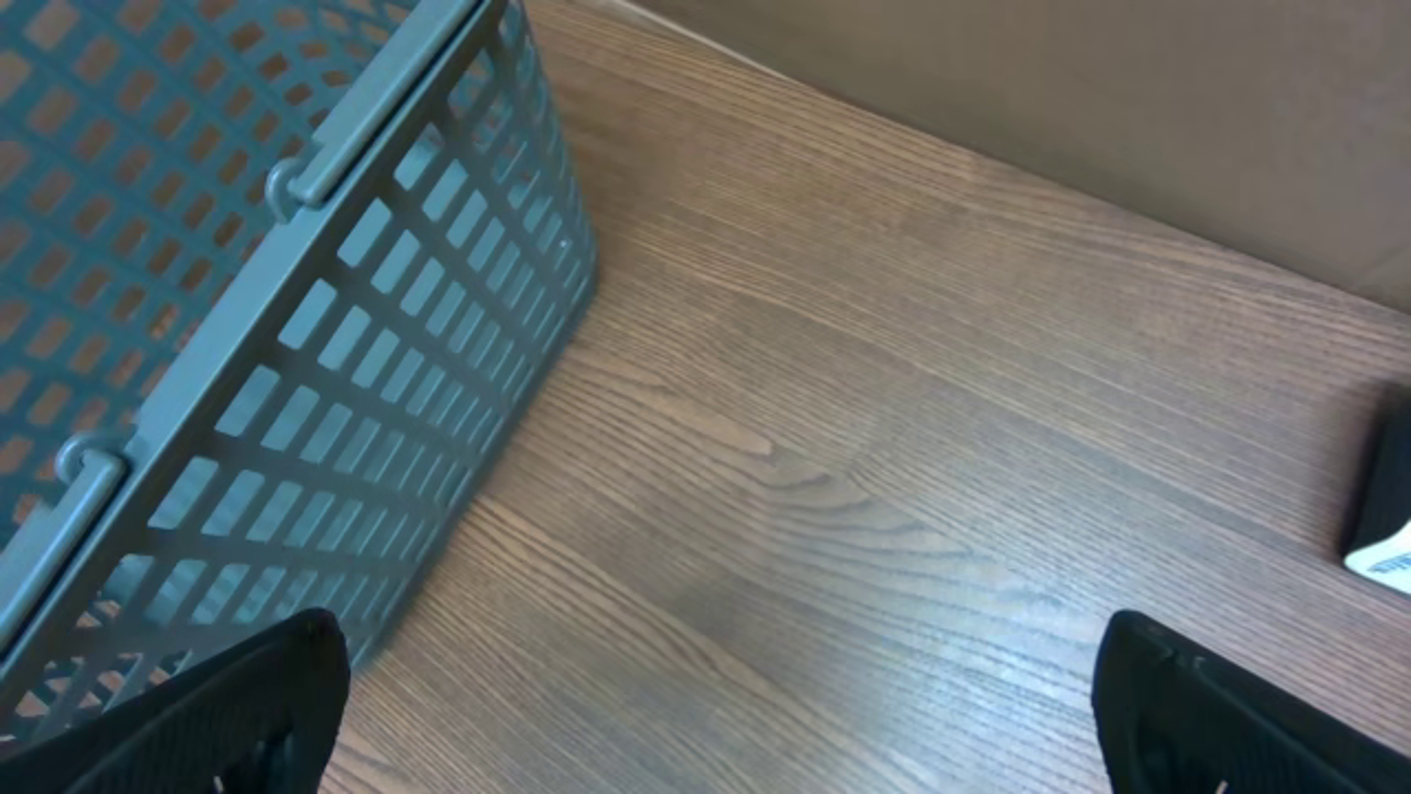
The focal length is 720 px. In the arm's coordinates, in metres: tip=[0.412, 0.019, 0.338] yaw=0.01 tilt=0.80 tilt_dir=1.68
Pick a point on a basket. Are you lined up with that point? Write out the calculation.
Basket: at (296, 234)
Spot straight below the gripper: (766, 653)
Offset right in the image ≈ -0.138 m
Offset up in the image ≈ 0.121 m
Image right, in the arm's axes = (cos(yaw), sin(yaw)) = (cos(0.01), sin(0.01)) = (1.000, 0.010)
Image up, in the arm's axes = (-sin(yaw), cos(yaw)) = (-0.010, 1.000)
Move = offset right · image right + offset up · image up = -0.138 · (1.000, 0.010) + 0.121 · (-0.010, 1.000) = (-0.139, 0.120) m
Goal = tip + move = (0.412, 0.019) + (-0.139, 0.120) = (0.273, 0.139) m
Length of the move = √((-0.139)² + 0.120²) = 0.184 m
Lined up (within 0.02 m)? 0.184 ≥ 0.02, so no
